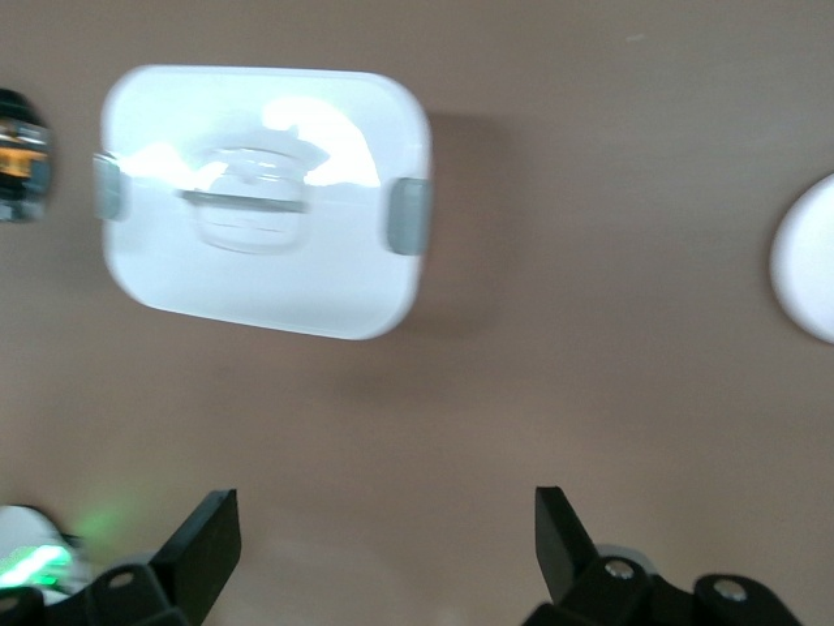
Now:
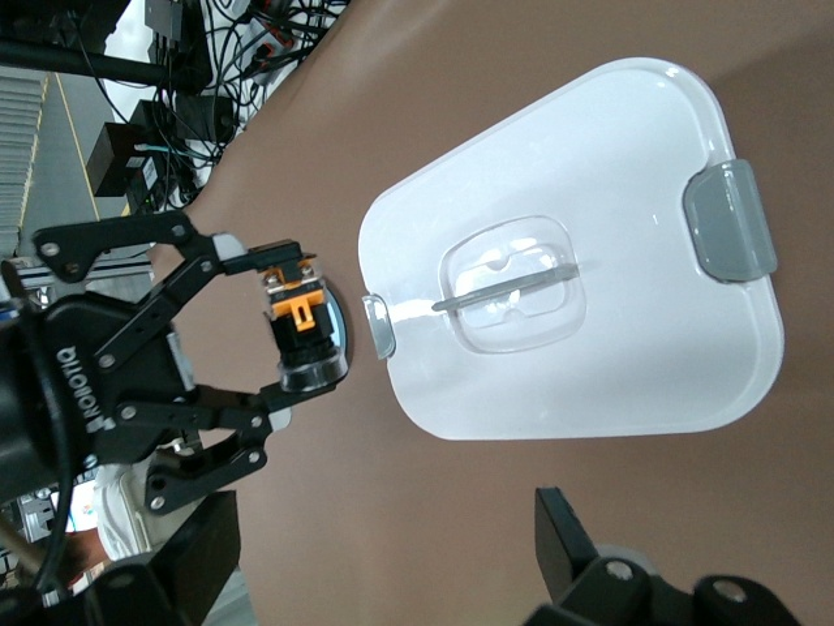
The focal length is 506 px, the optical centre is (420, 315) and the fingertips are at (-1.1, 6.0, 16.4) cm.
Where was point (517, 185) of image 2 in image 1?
[281, 126]
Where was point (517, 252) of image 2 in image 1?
[265, 176]
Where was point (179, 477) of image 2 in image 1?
out of view
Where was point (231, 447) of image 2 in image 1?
out of view
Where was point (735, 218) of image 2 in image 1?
[411, 215]
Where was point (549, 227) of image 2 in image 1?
[294, 168]
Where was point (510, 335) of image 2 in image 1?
[239, 238]
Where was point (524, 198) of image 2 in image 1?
[282, 138]
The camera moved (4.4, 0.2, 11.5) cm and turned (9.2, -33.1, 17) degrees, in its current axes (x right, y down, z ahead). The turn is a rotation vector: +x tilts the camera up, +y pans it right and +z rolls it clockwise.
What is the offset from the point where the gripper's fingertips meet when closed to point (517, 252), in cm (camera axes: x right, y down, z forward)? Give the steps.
Match in image 1: (265, 176)
Lens distortion: small, but the parallax is too slight for a reliable depth
Depth by eye ≈ 37.8 cm
Right of the camera = (x - centre x) * depth / focal length = (517 - 420) * 37.8 / 506 = 7.2 cm
Down from the camera = (y - centre y) * depth / focal length = (252 - 315) * 37.8 / 506 = -4.7 cm
Offset = (right, down, depth) - fingertips = (7.2, -4.7, 37.8) - (-1.1, 6.0, 16.4) = (8.3, -10.7, 21.4) cm
Between the fingers? no
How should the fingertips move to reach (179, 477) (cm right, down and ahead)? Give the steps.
Match in image 1: out of view, so can't triangulate
Depth by eye ≈ 25.0 cm
Right of the camera = (x - centre x) * depth / focal length = (179 - 420) * 25.0 / 506 = -11.9 cm
Down from the camera = (y - centre y) * depth / focal length = (477 - 315) * 25.0 / 506 = 8.0 cm
Offset = (right, down, depth) - fingertips = (-11.9, 8.0, 25.0) - (-1.1, 6.0, 16.4) = (-10.8, 2.0, 8.6) cm
Between the fingers? no
